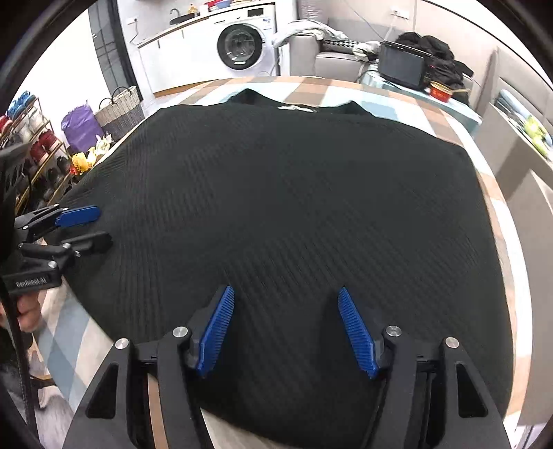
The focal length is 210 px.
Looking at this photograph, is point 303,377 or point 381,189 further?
point 381,189

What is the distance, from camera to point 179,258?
0.16 m

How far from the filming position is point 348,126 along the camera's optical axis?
237 mm

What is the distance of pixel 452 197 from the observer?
0.580 feet

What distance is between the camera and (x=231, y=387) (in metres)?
0.11

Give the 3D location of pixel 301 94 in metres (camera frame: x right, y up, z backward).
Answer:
(0.037, 0.316, -0.386)

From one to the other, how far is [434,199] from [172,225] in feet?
0.85

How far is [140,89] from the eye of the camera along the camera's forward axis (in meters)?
2.01

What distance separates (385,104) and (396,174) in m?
0.30

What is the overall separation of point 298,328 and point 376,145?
213 mm

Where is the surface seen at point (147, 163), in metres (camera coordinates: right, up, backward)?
(-0.188, 0.105, -0.236)

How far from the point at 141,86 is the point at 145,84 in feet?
0.23

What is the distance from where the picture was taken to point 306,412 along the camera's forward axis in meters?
0.10

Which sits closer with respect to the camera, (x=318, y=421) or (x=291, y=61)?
(x=318, y=421)

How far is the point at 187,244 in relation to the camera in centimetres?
16.8

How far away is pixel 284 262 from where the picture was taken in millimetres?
157

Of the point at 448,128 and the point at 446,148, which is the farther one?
the point at 448,128

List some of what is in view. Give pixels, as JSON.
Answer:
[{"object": "woven basket", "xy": [121, 107]}]
